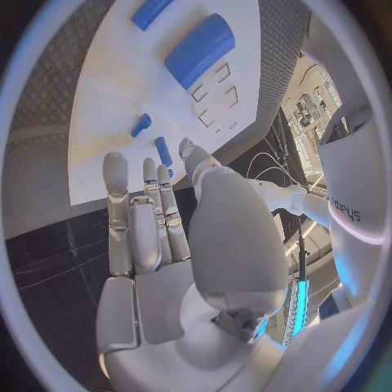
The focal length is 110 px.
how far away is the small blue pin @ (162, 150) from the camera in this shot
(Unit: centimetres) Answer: 16.2 cm.
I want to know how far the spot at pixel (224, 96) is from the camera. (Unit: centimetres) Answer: 13.3 cm.
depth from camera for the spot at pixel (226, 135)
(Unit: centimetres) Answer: 30.2 cm.
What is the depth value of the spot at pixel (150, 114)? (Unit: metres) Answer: 0.125 m.
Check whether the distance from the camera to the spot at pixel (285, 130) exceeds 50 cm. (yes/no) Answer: Yes.
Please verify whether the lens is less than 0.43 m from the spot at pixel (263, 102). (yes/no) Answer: Yes.
